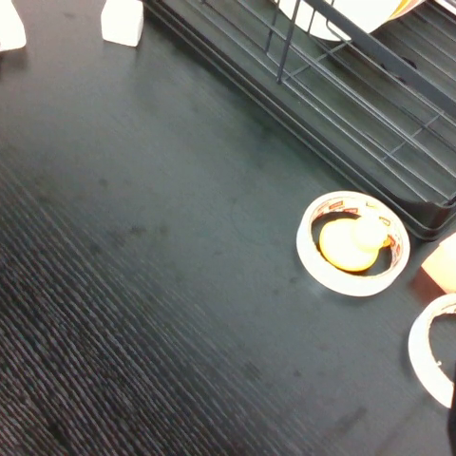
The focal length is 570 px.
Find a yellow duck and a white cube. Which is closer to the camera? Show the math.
Yellow duck: pixel (351, 242), depth ≈ 46.9 cm
White cube: pixel (122, 19), depth ≈ 56.4 cm
Depths: 46.9 < 56.4
Answer: yellow duck
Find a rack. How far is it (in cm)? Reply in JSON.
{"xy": [417, 108], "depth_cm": 60.0}
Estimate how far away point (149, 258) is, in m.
0.456
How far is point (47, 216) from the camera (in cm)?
45.8
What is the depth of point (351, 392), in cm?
43.0
